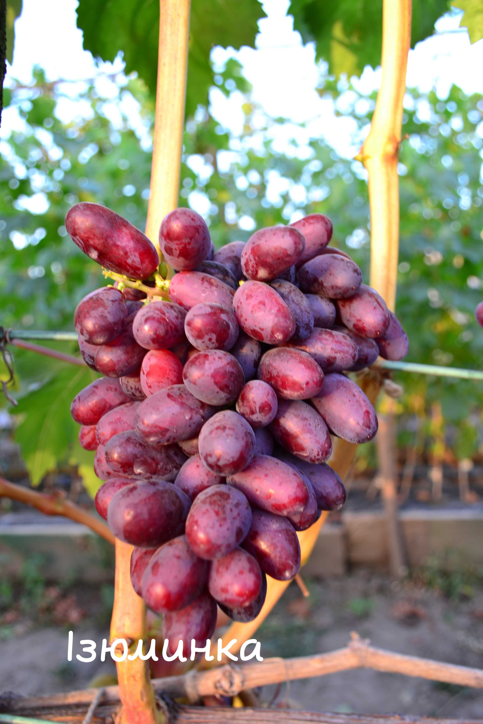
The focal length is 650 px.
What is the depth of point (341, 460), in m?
0.426
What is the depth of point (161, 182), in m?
0.362
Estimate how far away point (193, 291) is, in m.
0.324
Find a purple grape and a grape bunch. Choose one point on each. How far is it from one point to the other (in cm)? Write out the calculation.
Purple grape: pixel (111, 240), depth: about 31.5 cm
Grape bunch: pixel (221, 402), depth: about 30.6 cm
Gap across the image: about 9.5 cm
Depth gap = 31.5 - 30.6 = 0.9 cm
Straight-line distance = sqrt(gap across the image^2 + depth gap^2) = sqrt(9.5^2 + 0.9^2) = 9.5 cm
